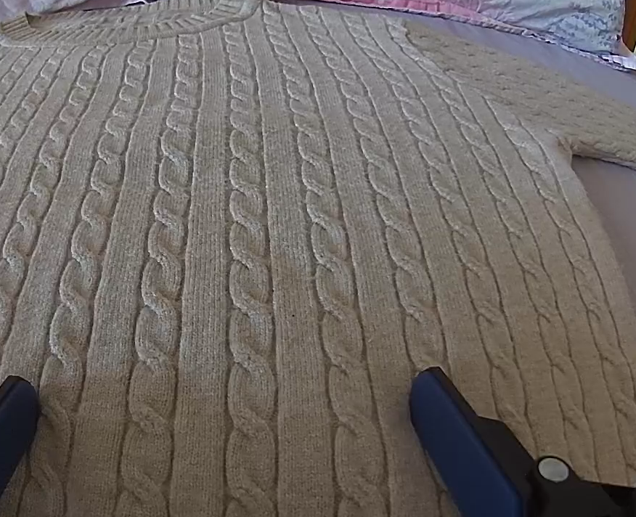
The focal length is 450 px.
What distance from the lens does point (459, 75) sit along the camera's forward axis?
25.4cm

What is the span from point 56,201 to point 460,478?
0.159m

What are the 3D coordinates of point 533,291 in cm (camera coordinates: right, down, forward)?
(7.7, 1.2, 14.6)

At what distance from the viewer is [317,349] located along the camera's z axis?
122 mm

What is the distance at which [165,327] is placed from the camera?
11.9 centimetres

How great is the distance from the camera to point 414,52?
0.868 ft

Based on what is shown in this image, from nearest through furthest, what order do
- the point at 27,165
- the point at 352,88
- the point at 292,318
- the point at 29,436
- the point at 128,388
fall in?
1. the point at 29,436
2. the point at 128,388
3. the point at 292,318
4. the point at 27,165
5. the point at 352,88

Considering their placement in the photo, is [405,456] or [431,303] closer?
[405,456]

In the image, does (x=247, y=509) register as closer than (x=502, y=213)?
Yes

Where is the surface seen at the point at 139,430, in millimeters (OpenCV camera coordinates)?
(-43, 43, 100)

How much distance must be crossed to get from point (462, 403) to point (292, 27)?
0.268 metres

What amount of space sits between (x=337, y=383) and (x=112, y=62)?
0.224 metres

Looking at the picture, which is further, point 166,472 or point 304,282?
point 304,282

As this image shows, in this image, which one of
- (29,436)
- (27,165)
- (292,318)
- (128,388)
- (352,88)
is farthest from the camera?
(352,88)

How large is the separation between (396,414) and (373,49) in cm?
22.9

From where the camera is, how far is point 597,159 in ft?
0.740

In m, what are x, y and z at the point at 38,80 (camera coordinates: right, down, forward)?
(-0.159, -0.107, 0.212)

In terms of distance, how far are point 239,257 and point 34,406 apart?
0.250ft

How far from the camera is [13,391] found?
8.5 cm

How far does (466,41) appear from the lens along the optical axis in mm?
306

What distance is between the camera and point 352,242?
151mm

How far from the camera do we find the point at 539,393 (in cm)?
12.0

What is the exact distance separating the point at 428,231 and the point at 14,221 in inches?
6.00
